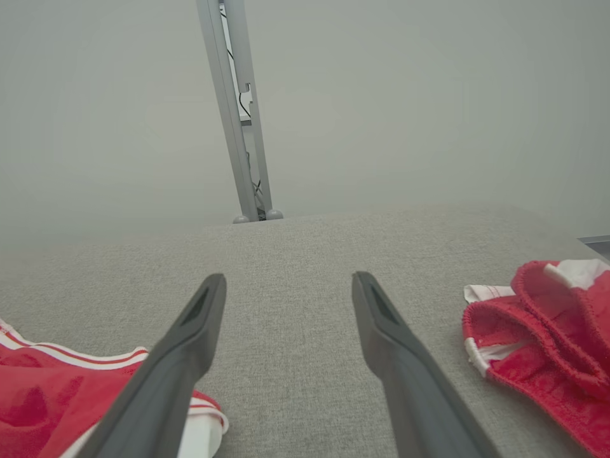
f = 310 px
What is the distance between the camera and the surface at (x=49, y=331) (m)?
=> 0.244
Can you measure the surface at (x=359, y=429) to the surface at (x=35, y=307) (m)?
=> 0.307
The surface at (x=310, y=143) is further than the surface at (x=359, y=429) by how much (m)?
=> 0.505
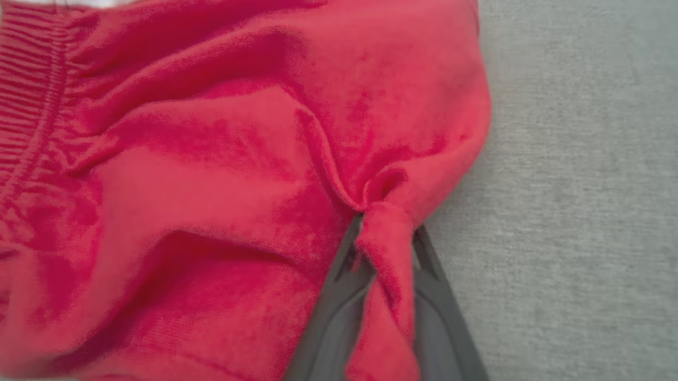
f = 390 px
What is the distance between the camera and the surface at (x=671, y=1) (m)?
=> 0.149
Can you measure the surface at (x=229, y=183) to the surface at (x=6, y=37) (m)?
=> 0.124
The surface at (x=486, y=28) is further than the surface at (x=547, y=88) by how much (m)?
=> 0.031
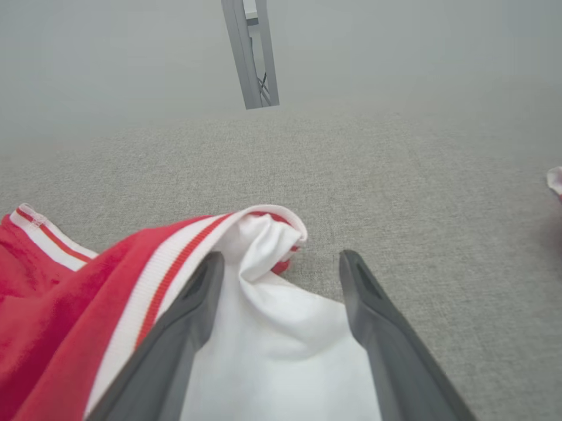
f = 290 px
What is the distance between the camera and the surface at (x=72, y=83) (m)?
=> 0.576
Can you measure the surface at (x=134, y=79) to the surface at (x=560, y=348) (m)?
=> 0.690
The surface at (x=51, y=271) is further than the surface at (x=560, y=348) by how much (m)?
=> 0.052
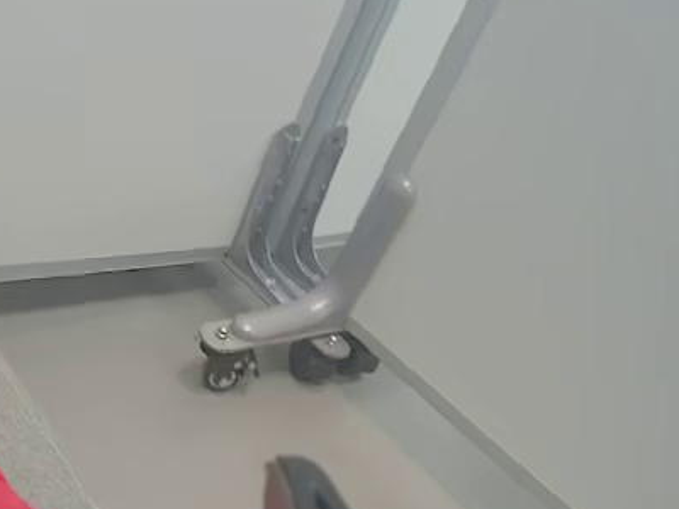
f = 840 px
What is the distance between the camera and the surface at (x=29, y=195) (m)?
=> 0.806
Can you measure the surface at (x=661, y=413) to the surface at (x=527, y=177) (m)?
=> 0.229
The surface at (x=369, y=44) is further than the surface at (x=661, y=413) by how much (m)?
=> 0.218
